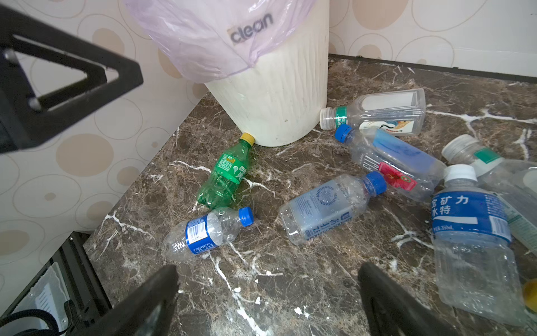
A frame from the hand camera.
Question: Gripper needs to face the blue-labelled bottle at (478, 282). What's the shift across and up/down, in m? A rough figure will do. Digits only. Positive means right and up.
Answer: [+0.25, -0.13]

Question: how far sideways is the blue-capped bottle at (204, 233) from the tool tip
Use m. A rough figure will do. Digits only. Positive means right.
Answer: -0.10

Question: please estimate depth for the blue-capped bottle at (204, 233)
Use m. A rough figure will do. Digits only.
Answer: 0.31

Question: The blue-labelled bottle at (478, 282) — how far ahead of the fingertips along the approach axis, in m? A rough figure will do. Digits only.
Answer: 0.08

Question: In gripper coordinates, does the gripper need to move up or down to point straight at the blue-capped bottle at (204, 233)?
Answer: down

